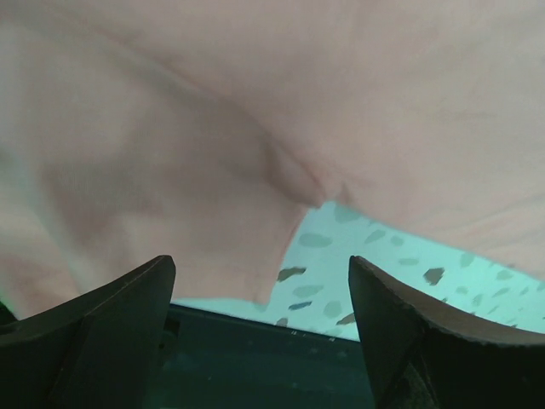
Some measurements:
### Let me know the depth of the surface at (292, 372).
26.9 cm

### distance camera the surface at (516, 187)
20.6 cm

### Camera-to-surface at (439, 208) range?
20.5 cm

### For this image, determine the depth of the surface at (280, 397).
28.6 cm

